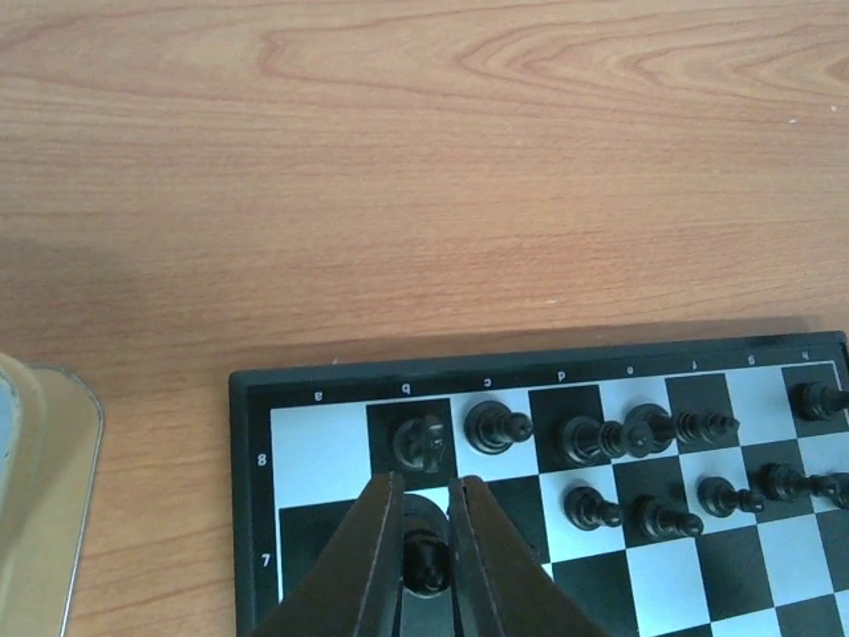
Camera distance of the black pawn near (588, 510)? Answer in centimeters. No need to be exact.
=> Seen from the camera, the black pawn near (588, 510) lies at a depth of 19 cm.
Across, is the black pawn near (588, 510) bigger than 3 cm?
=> nope
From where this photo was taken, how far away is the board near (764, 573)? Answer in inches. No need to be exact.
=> The board near (764, 573) lies at roughly 8 in from the camera.
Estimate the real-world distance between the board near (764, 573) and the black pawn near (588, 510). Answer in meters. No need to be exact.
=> The black pawn near (588, 510) lies at a distance from the board near (764, 573) of about 0.09 m.
